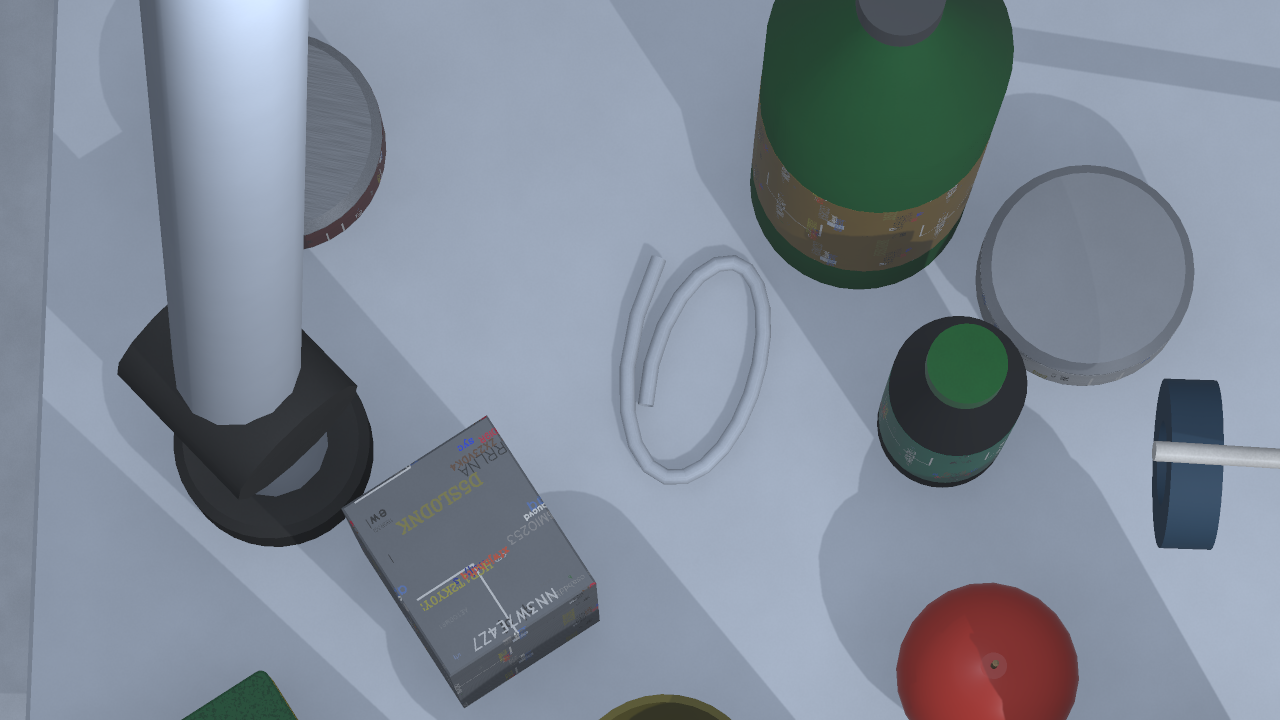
1. What's the distance from my viewpoint to the spot at (x=1165, y=213)?
1.75 m
2. What's the length of the vector from the box at (x=475, y=561) to the bottle at (x=951, y=401)?
0.19 m
3. Depth of the box at (x=475, y=561) from the viewer?
1.64 m
4. Compute the norm of the vector from the spot at (x=959, y=600) to the can at (x=1085, y=274).
0.14 m
